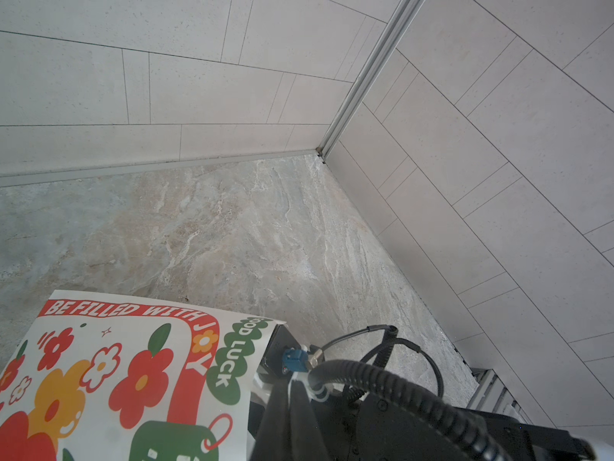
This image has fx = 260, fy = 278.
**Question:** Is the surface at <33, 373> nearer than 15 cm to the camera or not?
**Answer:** No.

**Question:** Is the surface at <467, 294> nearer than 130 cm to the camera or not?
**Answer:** Yes.

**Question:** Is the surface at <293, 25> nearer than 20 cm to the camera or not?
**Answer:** No.

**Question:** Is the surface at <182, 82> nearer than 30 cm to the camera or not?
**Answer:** No.

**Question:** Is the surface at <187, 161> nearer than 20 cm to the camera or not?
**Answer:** No.

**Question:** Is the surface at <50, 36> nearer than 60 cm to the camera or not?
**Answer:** Yes.

